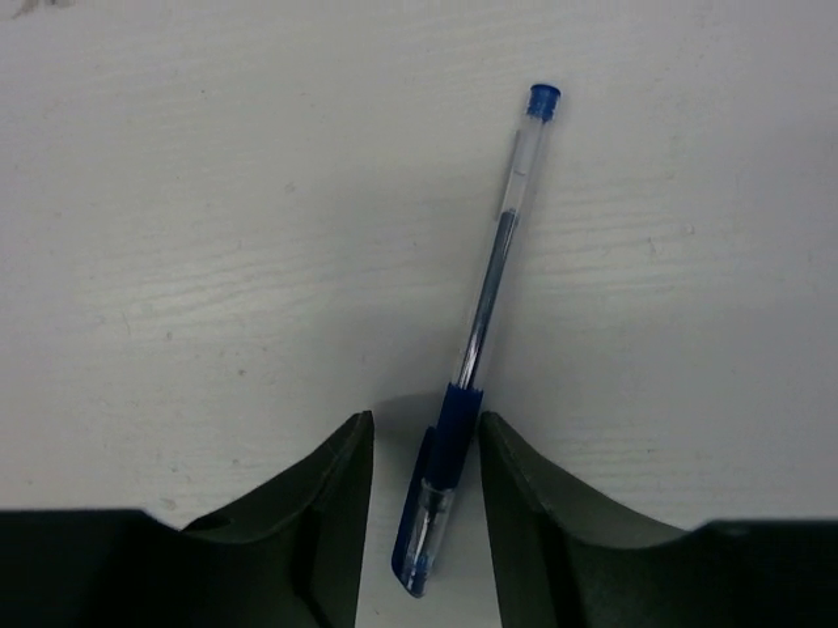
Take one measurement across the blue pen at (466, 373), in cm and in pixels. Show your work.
Actual size ≈ 14.8 cm
Endpoints: (403, 585), (552, 86)
Apparent size = √((552 − 403)² + (585 − 86)²) = 521 px
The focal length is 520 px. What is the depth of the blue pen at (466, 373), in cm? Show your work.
Distance = focal length × actual size / apparent size = 520 × 14.8 / 521 = 14.8 cm
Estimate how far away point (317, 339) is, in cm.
15.3
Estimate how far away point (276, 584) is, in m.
0.056
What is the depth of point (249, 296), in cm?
15.3
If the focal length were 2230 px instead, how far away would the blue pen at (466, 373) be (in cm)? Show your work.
Distance = focal length × actual size / apparent size = 2230 × 14.8 / 521 = 63.3 cm
